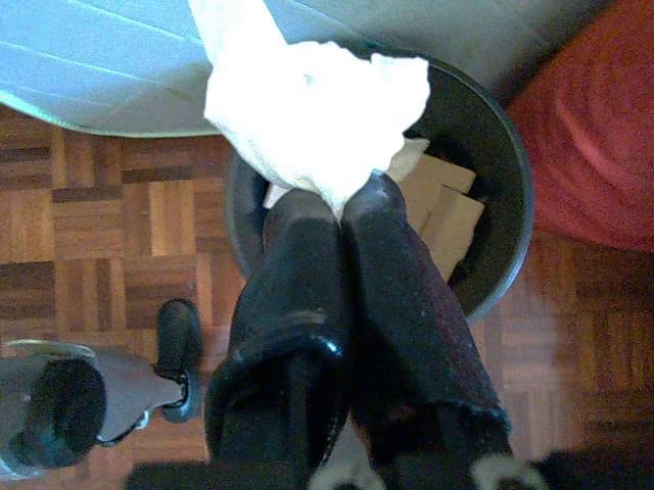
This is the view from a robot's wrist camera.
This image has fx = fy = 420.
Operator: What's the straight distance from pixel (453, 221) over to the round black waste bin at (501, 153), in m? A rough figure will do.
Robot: 0.09 m
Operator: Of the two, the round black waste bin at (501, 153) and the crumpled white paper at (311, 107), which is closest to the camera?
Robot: the crumpled white paper
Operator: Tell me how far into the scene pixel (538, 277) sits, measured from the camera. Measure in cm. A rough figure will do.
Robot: 70 cm
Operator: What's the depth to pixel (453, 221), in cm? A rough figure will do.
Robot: 48 cm
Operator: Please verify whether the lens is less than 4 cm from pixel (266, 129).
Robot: no
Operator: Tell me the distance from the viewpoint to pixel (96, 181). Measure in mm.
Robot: 696 mm
